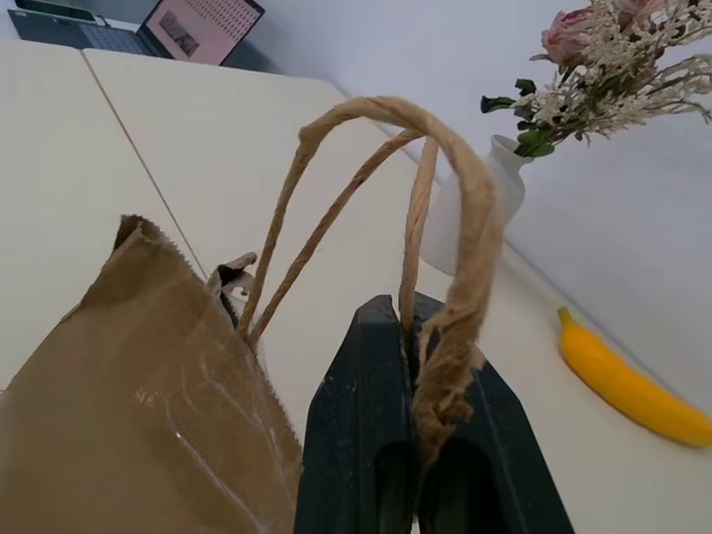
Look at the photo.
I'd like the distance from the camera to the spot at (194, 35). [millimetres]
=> 998
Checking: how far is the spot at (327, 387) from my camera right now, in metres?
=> 0.068
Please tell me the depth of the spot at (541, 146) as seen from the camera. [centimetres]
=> 39.6
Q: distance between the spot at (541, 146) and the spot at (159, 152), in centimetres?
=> 37.2
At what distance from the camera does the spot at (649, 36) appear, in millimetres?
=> 303
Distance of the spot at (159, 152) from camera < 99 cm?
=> yep
